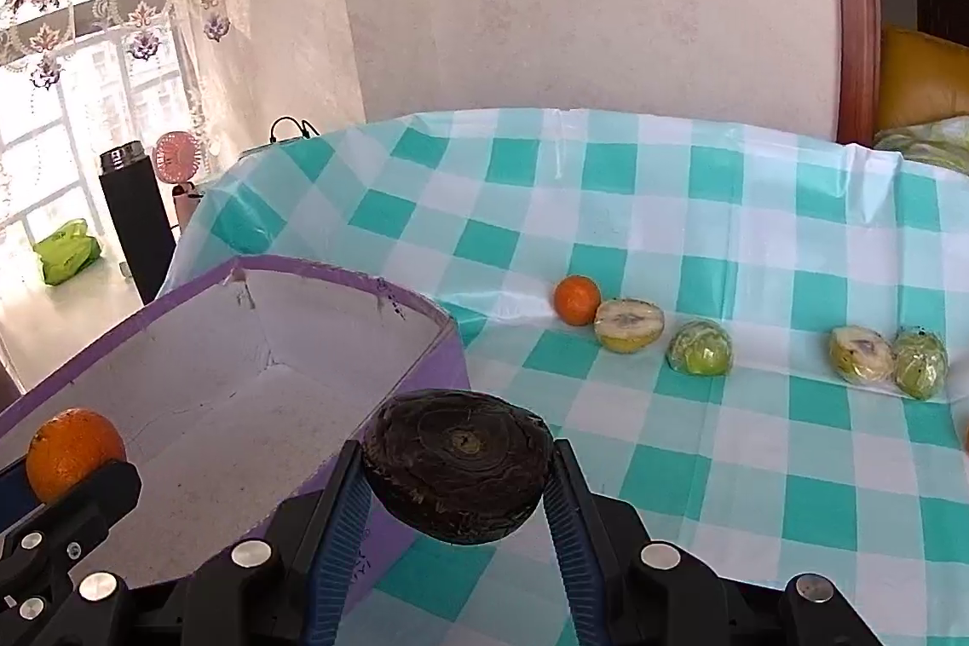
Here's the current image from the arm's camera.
If an outpainting tool extended the scene outward past the dark wrinkled fruit at (456, 463), away from the small round orange fruit at (77, 440), which border would grow, left or right?
(A) right
(B) left
(A) right

Suppose a half-photo thumbnail must exclude the small round orange fruit at (77, 440). Which half, left or right, should it show?
(A) left
(B) right
(B) right

